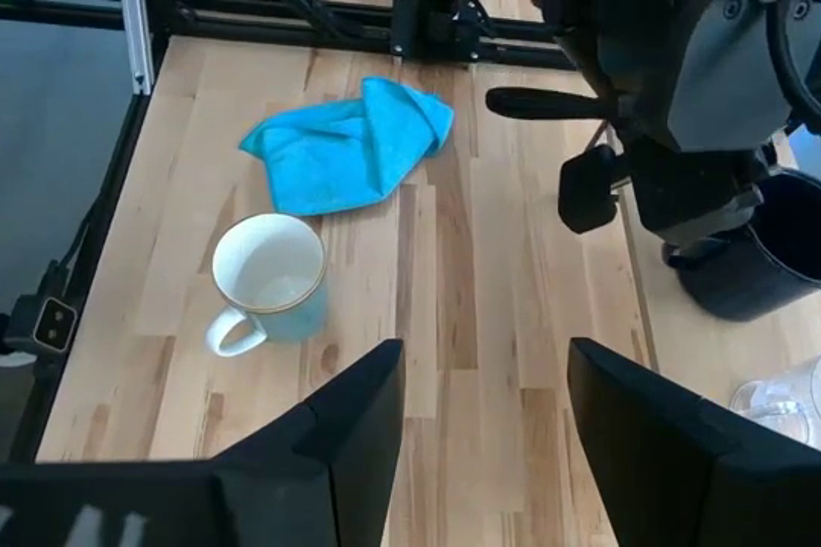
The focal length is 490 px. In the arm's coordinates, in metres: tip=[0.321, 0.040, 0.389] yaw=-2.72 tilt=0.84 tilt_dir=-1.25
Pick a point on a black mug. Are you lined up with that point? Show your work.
Black mug: at (795, 252)
Going straight down, the gripper lands at: (412, 488)
Gap right in the image ~ 0.298 m
Gap up in the image ~ 0.164 m
Image right, in the arm's axes = (cos(yaw), sin(yaw)) = (cos(-2.72), sin(-2.72)) = (-0.912, -0.409)
Image up, in the arm's axes = (-sin(yaw), cos(yaw)) = (0.409, -0.912)
Move = gap right * image right + gap up * image up = 0.298 * (-0.912, -0.409) + 0.164 * (0.409, -0.912) = (-0.205, -0.271) m
Target = tip + move = (0.321, 0.040) + (-0.205, -0.271) = (0.116, -0.231) m
Distance to move = sqrt((-0.205)**2 + (-0.271)**2) = 0.340 m
Lined up (within 0.02 m)? 0.340 >= 0.02, so no
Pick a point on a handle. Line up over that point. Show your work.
Handle: at (231, 316)
Going straight down, the gripper lands at: (412, 488)
Gap right in the image ~ -0.161 m
Gap up in the image ~ 0.126 m
Image right, in the arm's axes = (cos(yaw), sin(yaw)) = (cos(-2.72), sin(-2.72)) = (-0.912, -0.409)
Image up, in the arm's axes = (-sin(yaw), cos(yaw)) = (0.409, -0.912)
Move = gap right * image right + gap up * image up = -0.161 * (-0.912, -0.409) + 0.126 * (0.409, -0.912) = (0.198, -0.049) m
Target = tip + move = (0.321, 0.040) + (0.198, -0.049) = (0.519, -0.009) m
Distance to move = sqrt(0.198**2 + (-0.049)**2) = 0.204 m
Already lined up (within 0.02 m)? 0.204 >= 0.02, so no
